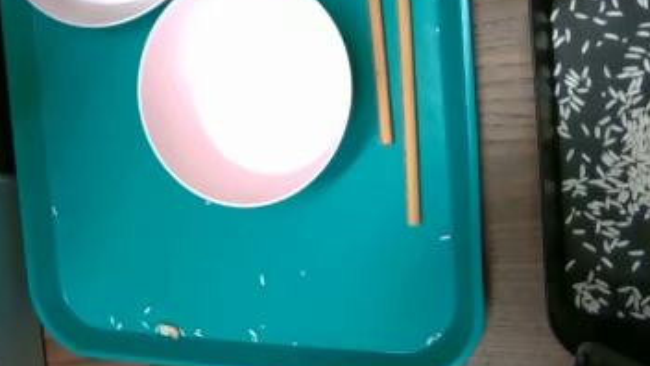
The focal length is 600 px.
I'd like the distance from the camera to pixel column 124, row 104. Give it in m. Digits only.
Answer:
0.378
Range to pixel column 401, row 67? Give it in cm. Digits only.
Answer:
31.7
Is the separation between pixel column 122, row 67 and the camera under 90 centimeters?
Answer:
Yes
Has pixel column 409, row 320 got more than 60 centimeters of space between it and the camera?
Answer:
No
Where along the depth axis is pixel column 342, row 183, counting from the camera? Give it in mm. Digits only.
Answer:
338
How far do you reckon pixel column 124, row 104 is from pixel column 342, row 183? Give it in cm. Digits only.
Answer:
15.3
